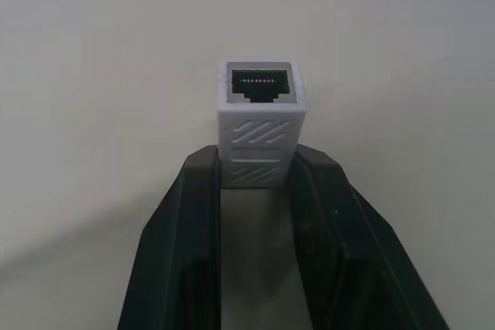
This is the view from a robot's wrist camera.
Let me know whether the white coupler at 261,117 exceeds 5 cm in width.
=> Nope.
